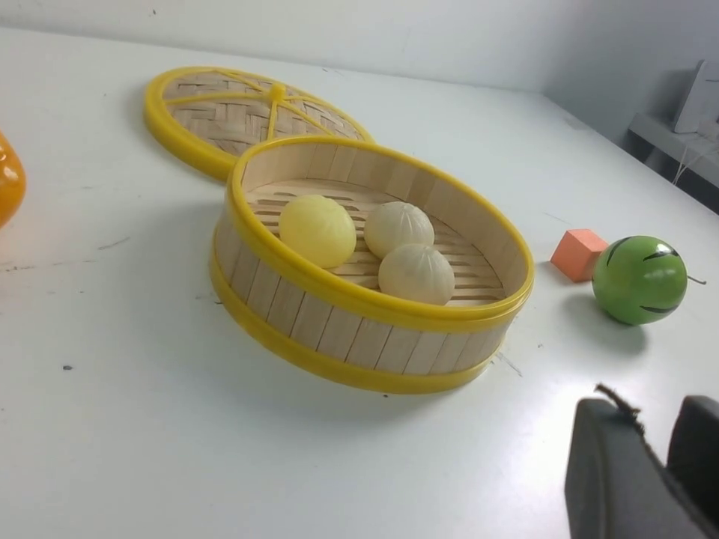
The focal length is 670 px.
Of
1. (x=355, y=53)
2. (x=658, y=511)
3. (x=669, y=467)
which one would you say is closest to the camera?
(x=658, y=511)

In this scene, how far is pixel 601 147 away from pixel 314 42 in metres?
0.482

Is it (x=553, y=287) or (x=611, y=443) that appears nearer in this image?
(x=611, y=443)

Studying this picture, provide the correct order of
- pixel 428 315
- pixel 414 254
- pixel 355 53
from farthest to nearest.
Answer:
pixel 355 53
pixel 414 254
pixel 428 315

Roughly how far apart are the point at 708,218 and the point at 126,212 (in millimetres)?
789

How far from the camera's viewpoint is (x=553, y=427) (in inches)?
17.44

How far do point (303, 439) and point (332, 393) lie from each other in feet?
0.139

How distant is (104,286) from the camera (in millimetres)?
417

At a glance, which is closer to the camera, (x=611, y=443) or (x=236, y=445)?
(x=611, y=443)

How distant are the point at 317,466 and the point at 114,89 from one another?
44.4 centimetres

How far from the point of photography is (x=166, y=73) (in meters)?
0.653

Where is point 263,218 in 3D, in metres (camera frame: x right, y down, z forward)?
(-0.068, -0.036, 0.483)

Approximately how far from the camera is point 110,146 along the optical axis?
55.4cm

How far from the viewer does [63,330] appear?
1.236 ft

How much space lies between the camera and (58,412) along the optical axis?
332mm

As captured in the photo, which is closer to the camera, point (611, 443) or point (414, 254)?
point (611, 443)

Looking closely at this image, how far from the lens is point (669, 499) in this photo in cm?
8.6

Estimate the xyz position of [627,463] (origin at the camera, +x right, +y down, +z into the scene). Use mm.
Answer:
(37, 27, 93)

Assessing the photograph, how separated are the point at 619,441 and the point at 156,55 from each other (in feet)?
2.437

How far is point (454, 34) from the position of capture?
3.223 feet

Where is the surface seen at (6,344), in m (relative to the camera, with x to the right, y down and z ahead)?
(-0.181, 0.039, 0.356)

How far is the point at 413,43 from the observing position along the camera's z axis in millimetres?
953

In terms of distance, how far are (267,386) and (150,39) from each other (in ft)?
1.702
